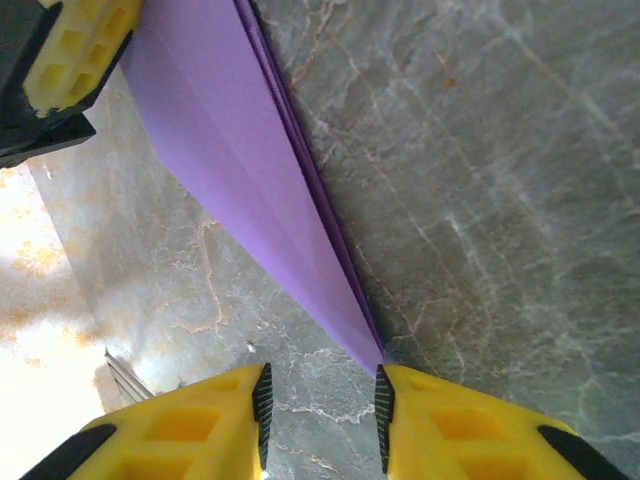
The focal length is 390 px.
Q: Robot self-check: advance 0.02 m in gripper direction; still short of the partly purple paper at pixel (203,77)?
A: yes
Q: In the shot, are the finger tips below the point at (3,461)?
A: no
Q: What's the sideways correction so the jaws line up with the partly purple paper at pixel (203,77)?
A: 3.6 cm to the left
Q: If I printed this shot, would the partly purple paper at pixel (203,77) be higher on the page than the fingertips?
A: yes
